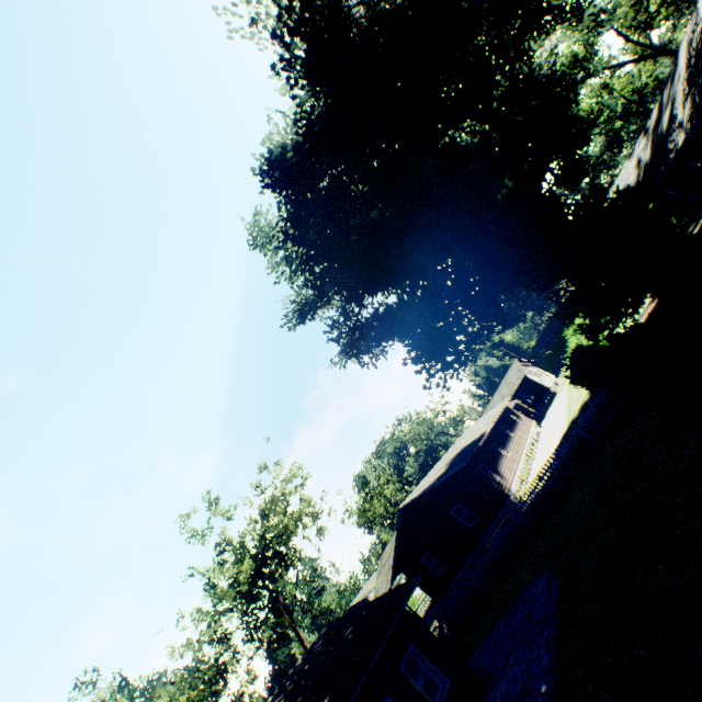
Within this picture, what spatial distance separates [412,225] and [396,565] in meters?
25.6

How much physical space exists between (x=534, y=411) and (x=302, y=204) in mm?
37203

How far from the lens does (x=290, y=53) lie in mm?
17188

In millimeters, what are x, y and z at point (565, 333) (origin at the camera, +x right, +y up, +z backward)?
(21879, 1735, -35812)

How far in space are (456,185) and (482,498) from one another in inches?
807

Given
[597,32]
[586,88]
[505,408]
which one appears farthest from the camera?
[586,88]

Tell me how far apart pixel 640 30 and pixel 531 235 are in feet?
123

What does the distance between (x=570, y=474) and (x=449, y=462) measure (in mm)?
12609

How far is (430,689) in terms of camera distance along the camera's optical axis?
1350cm

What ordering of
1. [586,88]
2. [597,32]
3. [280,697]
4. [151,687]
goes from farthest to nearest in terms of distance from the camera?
[151,687]
[586,88]
[597,32]
[280,697]

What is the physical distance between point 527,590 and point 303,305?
82.4ft

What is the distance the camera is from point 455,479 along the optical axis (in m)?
24.6

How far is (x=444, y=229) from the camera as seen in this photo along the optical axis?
22.6 metres

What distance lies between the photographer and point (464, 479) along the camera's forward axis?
24250mm

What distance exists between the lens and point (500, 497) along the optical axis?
2347cm

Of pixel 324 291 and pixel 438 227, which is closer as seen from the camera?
pixel 438 227

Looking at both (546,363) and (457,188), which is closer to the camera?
(457,188)

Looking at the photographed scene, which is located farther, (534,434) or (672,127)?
(534,434)

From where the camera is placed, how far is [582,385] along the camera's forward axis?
62.9 feet

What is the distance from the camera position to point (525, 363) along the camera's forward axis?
55531 millimetres

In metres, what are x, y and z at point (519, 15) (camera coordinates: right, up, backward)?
(8.77, 17.45, -18.28)

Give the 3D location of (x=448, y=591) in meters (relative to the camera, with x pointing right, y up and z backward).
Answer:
(7.14, -17.71, -25.81)

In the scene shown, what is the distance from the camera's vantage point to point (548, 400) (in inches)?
1834
